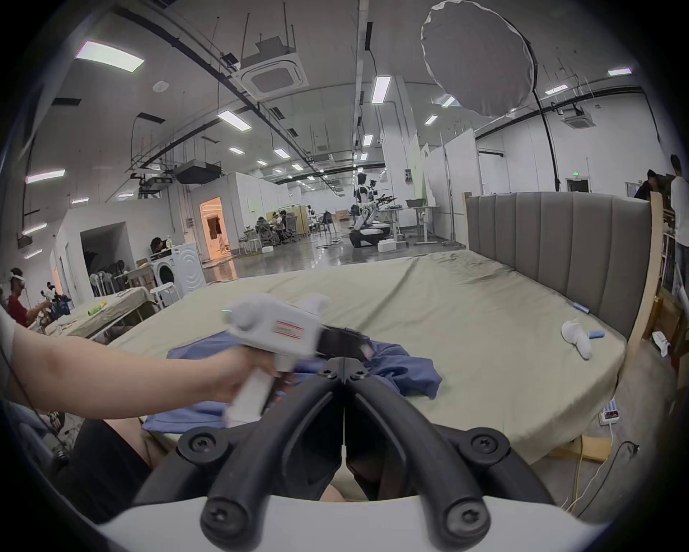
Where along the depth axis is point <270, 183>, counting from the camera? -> 306.3 inches.
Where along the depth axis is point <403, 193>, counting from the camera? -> 229.2 inches.
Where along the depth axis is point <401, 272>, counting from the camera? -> 38.5 inches.
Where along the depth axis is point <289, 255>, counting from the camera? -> 190.8 inches.
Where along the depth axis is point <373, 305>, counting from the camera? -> 26.6 inches.
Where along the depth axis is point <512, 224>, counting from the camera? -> 27.5 inches.
